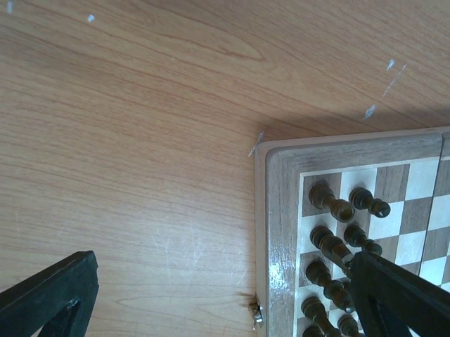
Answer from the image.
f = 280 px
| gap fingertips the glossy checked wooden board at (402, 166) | 7.0 inches |
